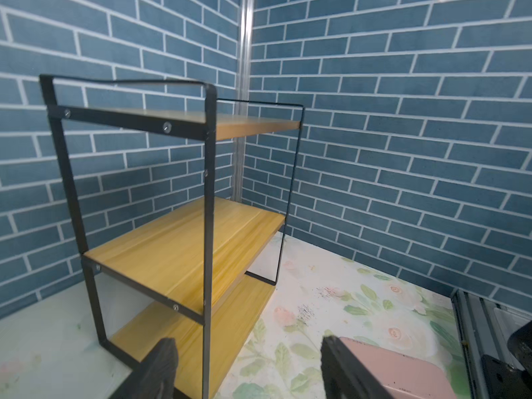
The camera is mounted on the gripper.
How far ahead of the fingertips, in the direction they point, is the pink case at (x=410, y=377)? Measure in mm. About 140 mm.
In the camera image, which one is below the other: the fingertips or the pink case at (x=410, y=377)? The pink case at (x=410, y=377).
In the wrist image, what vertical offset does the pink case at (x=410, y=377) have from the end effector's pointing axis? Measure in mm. Down by 282 mm.
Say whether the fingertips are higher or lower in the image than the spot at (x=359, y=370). Higher.
